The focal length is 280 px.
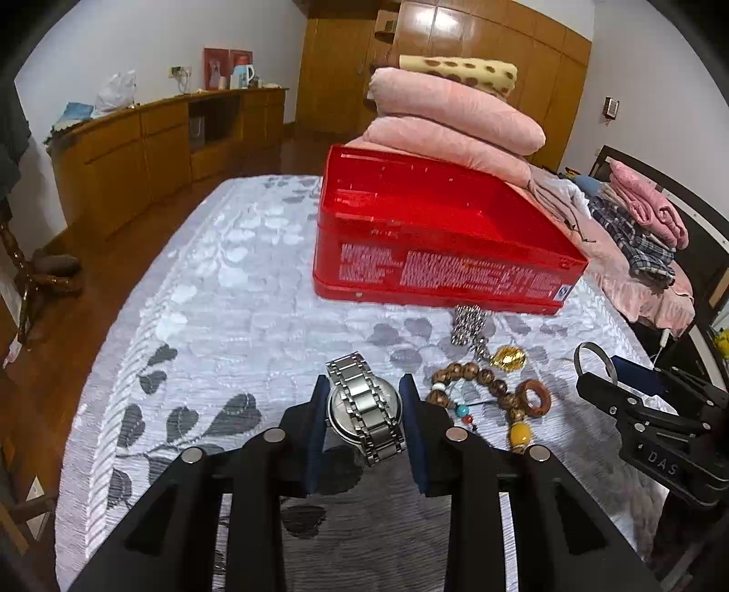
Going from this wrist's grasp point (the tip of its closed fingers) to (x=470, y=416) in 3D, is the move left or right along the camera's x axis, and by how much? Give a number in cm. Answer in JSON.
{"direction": "right", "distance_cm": 6.1}

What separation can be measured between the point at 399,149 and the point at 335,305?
0.86 meters

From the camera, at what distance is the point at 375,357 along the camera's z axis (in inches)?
6.80

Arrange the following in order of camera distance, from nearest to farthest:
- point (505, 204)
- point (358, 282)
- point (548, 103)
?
point (358, 282) → point (505, 204) → point (548, 103)

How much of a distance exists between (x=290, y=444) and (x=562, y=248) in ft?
0.98

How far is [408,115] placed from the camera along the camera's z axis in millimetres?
791

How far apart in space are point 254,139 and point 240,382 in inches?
95.86

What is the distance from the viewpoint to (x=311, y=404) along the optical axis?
0.09 m

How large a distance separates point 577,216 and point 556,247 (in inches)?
30.26

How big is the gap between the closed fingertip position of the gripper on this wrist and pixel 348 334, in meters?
0.06

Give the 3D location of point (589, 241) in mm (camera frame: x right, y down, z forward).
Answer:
(766, -236, 703)

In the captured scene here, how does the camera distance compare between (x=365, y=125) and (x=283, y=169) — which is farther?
(x=365, y=125)

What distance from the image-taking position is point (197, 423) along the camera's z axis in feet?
0.39

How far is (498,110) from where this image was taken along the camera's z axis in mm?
689

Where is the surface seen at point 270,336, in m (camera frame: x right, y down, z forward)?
(-0.060, 0.017, 0.172)

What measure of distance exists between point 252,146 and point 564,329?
246.4 centimetres

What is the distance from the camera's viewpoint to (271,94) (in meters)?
1.82

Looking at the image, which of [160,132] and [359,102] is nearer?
[160,132]

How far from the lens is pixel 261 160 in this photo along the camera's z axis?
1.94m

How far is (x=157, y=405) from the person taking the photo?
0.393ft

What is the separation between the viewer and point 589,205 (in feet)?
3.18

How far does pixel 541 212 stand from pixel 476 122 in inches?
27.91

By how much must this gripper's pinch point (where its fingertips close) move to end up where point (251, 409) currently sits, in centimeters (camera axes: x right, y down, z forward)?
(-6.0, 1.8, 0.4)

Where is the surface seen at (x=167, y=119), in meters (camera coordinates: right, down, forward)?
(-1.085, -1.050, 0.971)

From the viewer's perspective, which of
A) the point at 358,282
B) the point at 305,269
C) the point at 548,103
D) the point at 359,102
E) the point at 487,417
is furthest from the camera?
the point at 359,102

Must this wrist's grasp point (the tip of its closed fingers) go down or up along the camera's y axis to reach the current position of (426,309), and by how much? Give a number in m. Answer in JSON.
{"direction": "up", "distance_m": 0.035}

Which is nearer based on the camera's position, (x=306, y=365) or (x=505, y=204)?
(x=306, y=365)
